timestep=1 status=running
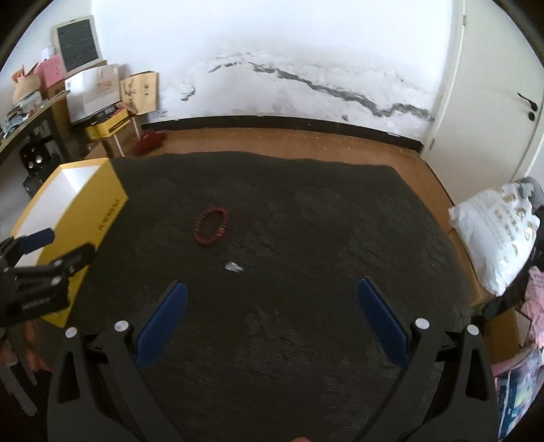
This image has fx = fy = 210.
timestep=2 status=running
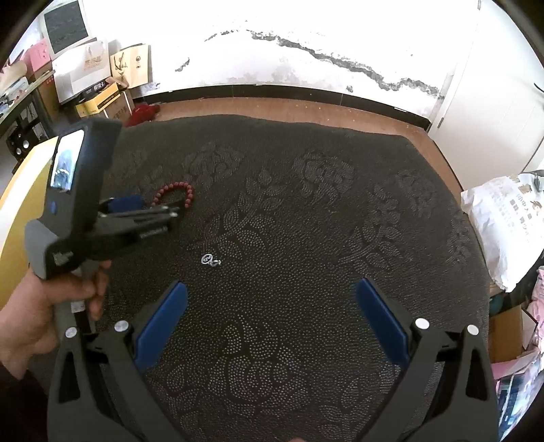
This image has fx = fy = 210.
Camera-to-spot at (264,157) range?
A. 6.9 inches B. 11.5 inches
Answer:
B
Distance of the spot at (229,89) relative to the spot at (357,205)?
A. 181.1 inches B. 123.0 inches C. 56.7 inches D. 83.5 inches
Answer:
C
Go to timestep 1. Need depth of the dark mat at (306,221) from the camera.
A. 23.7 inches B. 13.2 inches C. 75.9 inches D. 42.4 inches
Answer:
B
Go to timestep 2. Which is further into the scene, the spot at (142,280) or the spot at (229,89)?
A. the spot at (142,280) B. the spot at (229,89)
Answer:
B
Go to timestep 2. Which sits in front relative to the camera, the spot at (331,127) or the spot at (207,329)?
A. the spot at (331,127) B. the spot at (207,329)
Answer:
B
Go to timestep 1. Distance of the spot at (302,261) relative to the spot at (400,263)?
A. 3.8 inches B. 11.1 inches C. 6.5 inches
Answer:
C
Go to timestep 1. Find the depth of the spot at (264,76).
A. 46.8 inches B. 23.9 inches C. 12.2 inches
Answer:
A
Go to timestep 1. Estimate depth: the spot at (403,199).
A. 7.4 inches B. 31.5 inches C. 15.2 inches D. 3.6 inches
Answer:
C
